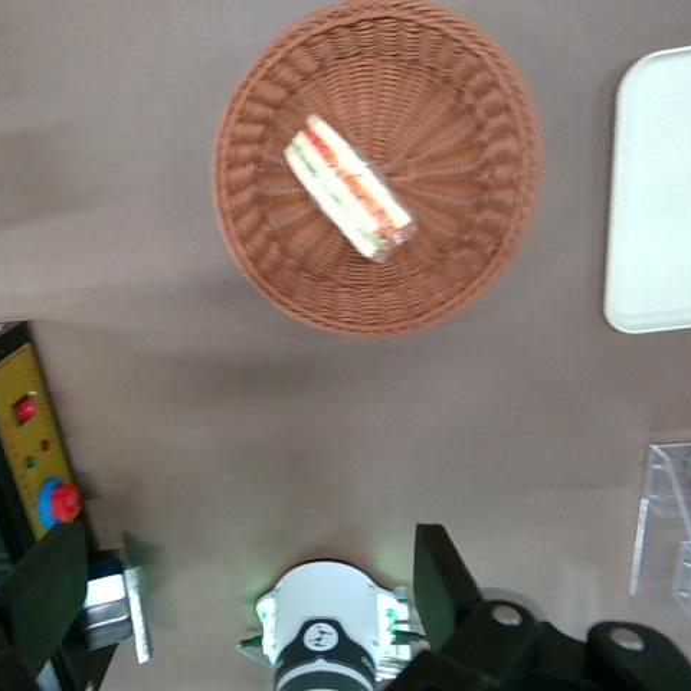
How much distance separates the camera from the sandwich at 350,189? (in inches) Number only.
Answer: 18.3
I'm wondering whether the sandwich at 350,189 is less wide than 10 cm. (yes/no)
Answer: Yes
